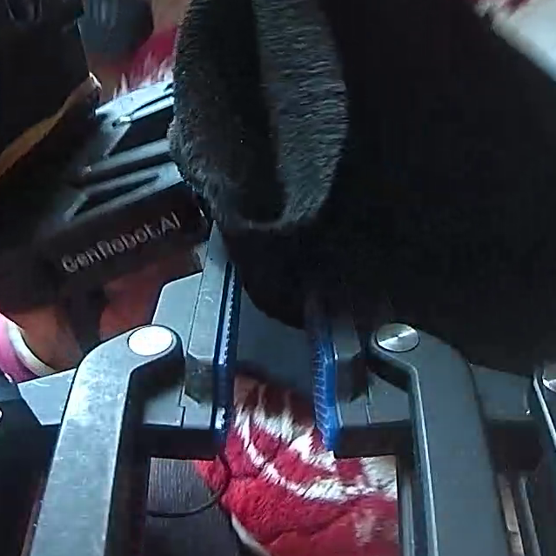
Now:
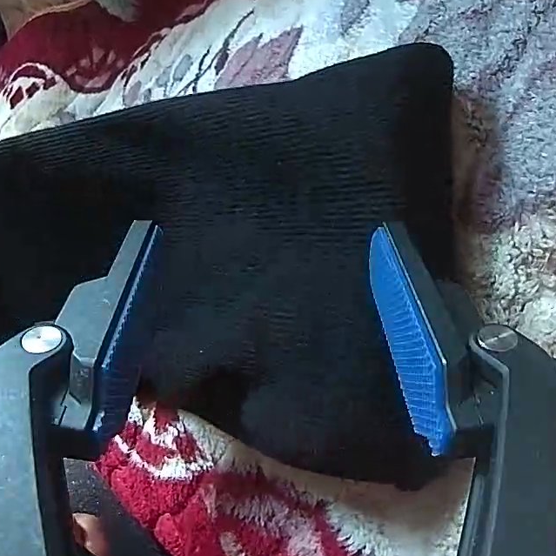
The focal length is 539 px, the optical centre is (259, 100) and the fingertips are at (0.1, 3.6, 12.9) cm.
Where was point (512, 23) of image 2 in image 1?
out of view
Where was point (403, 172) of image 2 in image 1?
out of view
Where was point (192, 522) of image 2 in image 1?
[332, 544]
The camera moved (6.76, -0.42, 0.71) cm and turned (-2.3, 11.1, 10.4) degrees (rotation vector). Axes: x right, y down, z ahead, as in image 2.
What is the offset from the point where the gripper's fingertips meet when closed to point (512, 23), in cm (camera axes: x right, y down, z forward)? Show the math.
In image 1: out of view, so can't triangulate
Depth ≈ 15.1 cm
Right of the camera ≈ 7.8 cm
Down from the camera ≈ -2.4 cm
From the fingertips = (right, down, depth) - fingertips = (7.8, -2.4, 15.1) - (0.1, 3.6, 12.9) = (7.7, -6.0, 2.2) cm
Between the fingers? no
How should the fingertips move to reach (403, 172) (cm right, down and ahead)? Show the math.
In image 1: out of view, so can't triangulate
Depth ≈ 14.1 cm
Right of the camera = (x - centre x) × depth / focal length = (403 - 259) × 14.1 / 539 = 3.8 cm
Down from the camera = (y - centre y) × depth / focal length = (172 - 100) × 14.1 / 539 = 1.9 cm
From the fingertips = (right, down, depth) - fingertips = (3.8, 1.9, 14.1) - (0.1, 3.6, 12.9) = (3.7, -1.7, 1.2) cm
Between the fingers? no
